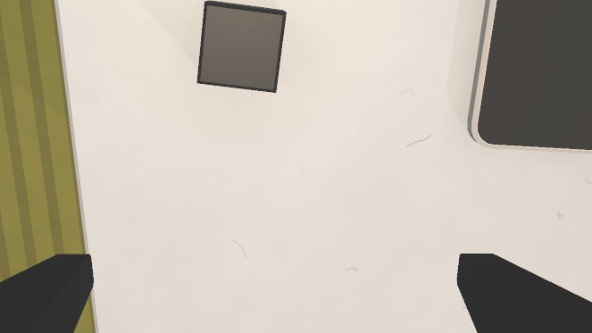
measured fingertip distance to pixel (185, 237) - 12.1 centimetres
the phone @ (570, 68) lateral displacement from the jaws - 11.6 centimetres right
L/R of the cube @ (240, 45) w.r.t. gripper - left
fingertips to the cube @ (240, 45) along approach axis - 8.4 centimetres
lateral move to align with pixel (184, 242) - 3.9 centimetres left
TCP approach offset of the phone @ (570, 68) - 10.8 centimetres
